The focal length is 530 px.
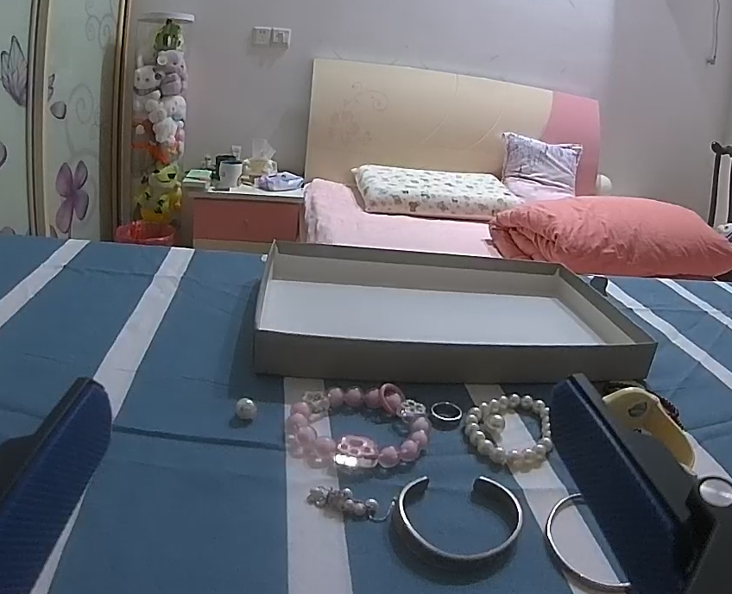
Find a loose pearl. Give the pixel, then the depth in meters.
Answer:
(245, 408), 0.317 meters

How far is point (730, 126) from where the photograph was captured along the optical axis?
105.29 inches

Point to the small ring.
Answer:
(445,410)

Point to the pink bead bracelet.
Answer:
[355, 434]

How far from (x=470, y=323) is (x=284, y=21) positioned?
6.946 ft

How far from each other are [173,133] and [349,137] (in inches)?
30.80

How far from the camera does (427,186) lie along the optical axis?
212.8 cm

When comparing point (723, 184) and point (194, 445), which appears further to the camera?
point (723, 184)

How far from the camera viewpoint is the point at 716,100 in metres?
2.604

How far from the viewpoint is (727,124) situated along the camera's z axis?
2678 millimetres

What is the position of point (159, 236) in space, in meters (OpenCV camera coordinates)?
(-0.842, -0.236, 2.042)

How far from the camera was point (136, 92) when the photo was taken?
195.6 cm

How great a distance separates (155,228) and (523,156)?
5.522 ft

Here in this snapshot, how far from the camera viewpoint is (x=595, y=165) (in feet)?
8.190

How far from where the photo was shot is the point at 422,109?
7.593 feet

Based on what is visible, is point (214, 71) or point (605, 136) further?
point (605, 136)

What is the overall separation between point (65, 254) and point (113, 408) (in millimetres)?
306

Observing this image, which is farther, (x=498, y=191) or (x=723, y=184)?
(x=723, y=184)

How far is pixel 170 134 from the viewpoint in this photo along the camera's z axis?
80.31 inches

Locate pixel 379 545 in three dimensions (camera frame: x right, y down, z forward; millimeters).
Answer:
(8, 122, 240)
